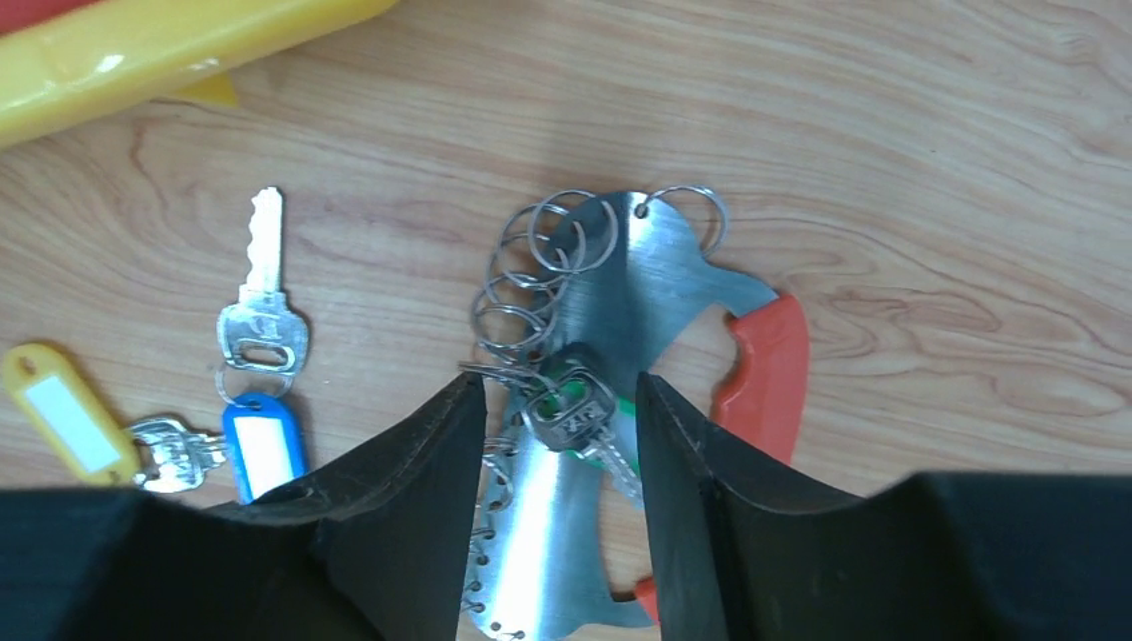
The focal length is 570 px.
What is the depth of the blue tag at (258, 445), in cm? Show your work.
Real size: about 2.3 cm
Edges: (229, 453), (301, 435)
Apparent size = sqrt((301 - 229)^2 + (453 - 435)^2) = 74 px
Distance = focal length * real size / apparent size = 570 * 2.3 / 74 = 17.7 cm
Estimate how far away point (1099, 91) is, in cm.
15.3
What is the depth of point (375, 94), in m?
0.15
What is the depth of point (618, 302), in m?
0.16
